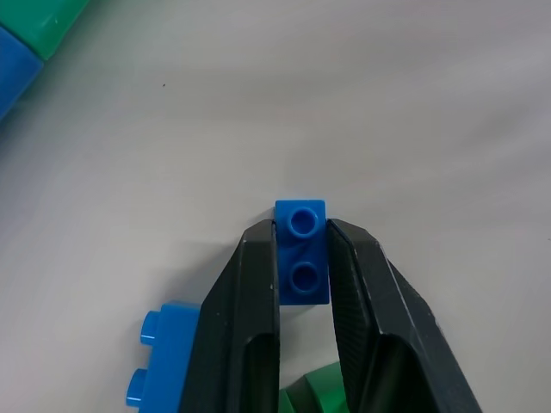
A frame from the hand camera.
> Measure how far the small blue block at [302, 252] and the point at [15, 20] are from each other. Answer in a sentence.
It comes to 0.098 m.
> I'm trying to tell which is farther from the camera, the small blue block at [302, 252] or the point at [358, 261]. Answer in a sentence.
I'd go with the small blue block at [302, 252].
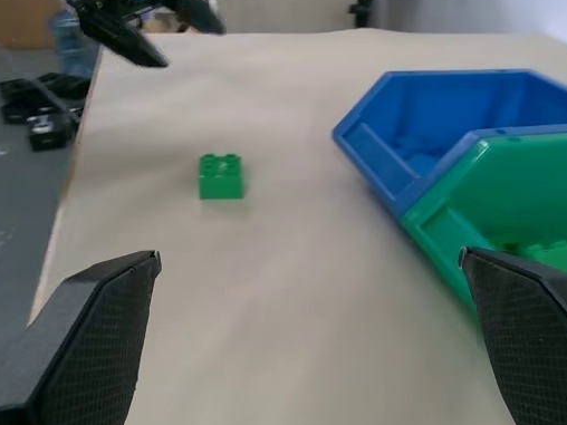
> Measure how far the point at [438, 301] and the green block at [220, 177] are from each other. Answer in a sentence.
It comes to 0.161 m.
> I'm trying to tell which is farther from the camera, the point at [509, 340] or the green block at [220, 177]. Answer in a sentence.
I'd go with the green block at [220, 177].
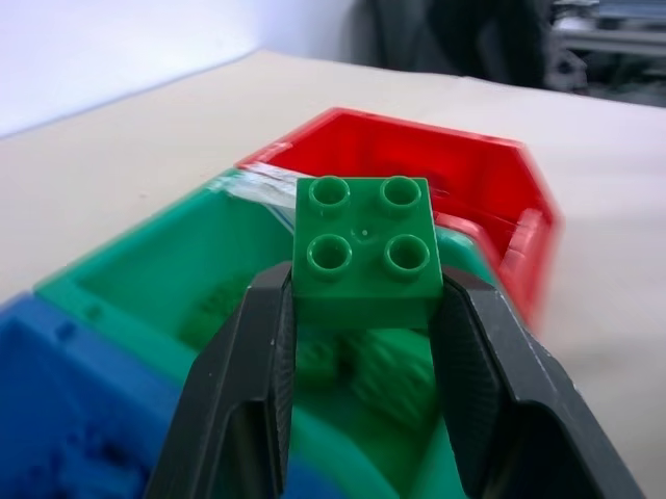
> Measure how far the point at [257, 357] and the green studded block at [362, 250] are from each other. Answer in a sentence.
It comes to 0.038 m.
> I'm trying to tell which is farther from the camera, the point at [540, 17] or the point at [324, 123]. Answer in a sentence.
I'd go with the point at [540, 17].
